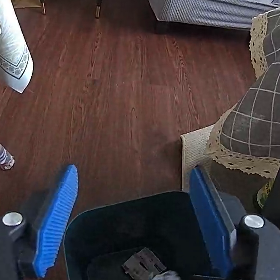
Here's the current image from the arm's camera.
closest to lens, the surface at x=76, y=276 or the surface at x=43, y=166 - The surface at x=76, y=276
foreground pick, the surface at x=263, y=49 vs the surface at x=57, y=225 - The surface at x=57, y=225
camera range to the surface at x=261, y=153 - 36 centimetres
shallower of the surface at x=19, y=121 and the surface at x=127, y=8 - The surface at x=19, y=121
line length the surface at x=261, y=153 to the surface at x=76, y=276 - 35 centimetres
